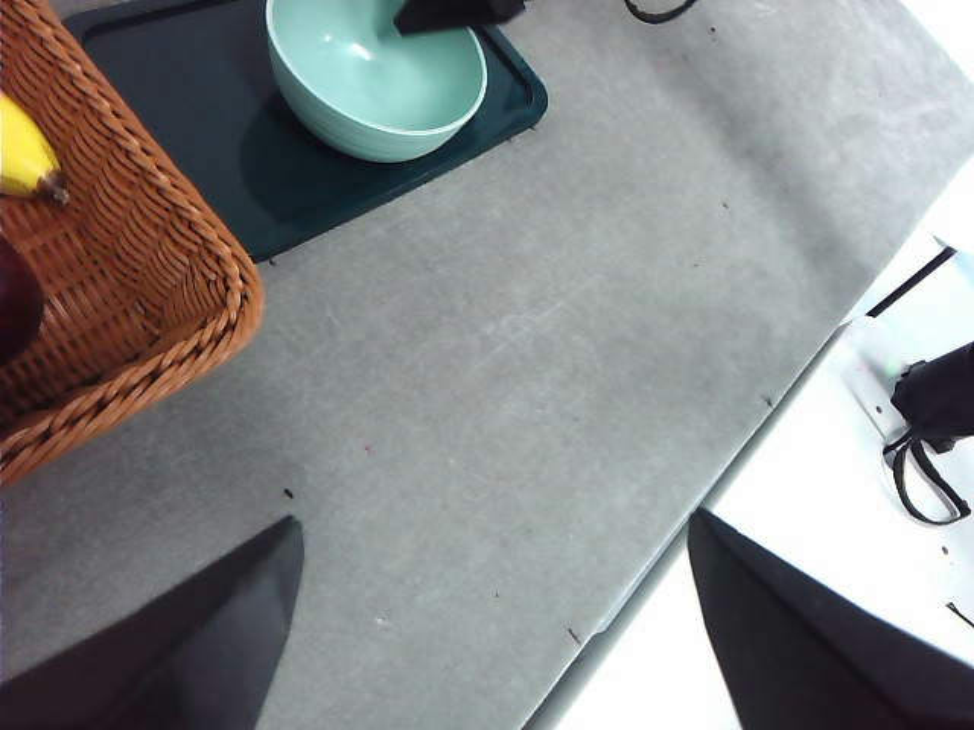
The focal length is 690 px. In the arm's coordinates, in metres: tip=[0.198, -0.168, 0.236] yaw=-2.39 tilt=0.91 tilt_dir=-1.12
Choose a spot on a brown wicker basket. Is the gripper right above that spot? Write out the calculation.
Brown wicker basket: at (149, 285)
Spot straight below the gripper: (329, 658)
Offset right in the picture ≈ -0.101 m
Offset up in the picture ≈ 0.149 m
Picture right, in the arm's axes = (cos(yaw), sin(yaw)) = (cos(-2.39), sin(-2.39)) = (-0.731, -0.683)
Picture up, in the arm's axes = (-sin(yaw), cos(yaw)) = (0.683, -0.731)
Move = offset right × picture right + offset up × picture up = -0.101 × (-0.731, -0.683) + 0.149 × (0.683, -0.731) = (0.176, -0.040) m
Target = tip + move = (0.198, -0.168) + (0.176, -0.040) = (0.374, -0.208) m
Length of the move = √(0.176² + (-0.040)²) = 0.180 m
Lined up (within 0.02 m)? 0.180 ≥ 0.02, so no
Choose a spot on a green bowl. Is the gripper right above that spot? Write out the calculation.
Green bowl: at (384, 95)
Spot straight below the gripper: (329, 658)
Offset right in the picture ≈ -0.005 m, after correcting for the viewing angle (in raw pixels, the point is right of the landing spot)
Offset up in the picture ≈ 0.317 m
Picture right, in the arm's axes = (cos(yaw), sin(yaw)) = (cos(-2.39), sin(-2.39)) = (-0.731, -0.683)
Picture up, in the arm's axes = (-sin(yaw), cos(yaw)) = (0.683, -0.731)
Move = offset right × picture right + offset up × picture up = -0.005 × (-0.731, -0.683) + 0.317 × (0.683, -0.731) = (0.220, -0.228) m
Target = tip + move = (0.198, -0.168) + (0.220, -0.228) = (0.418, -0.396) m
Length of the move = √(0.220² + (-0.228)²) = 0.317 m
Lined up (within 0.02 m)? 0.317 ≥ 0.02, so no
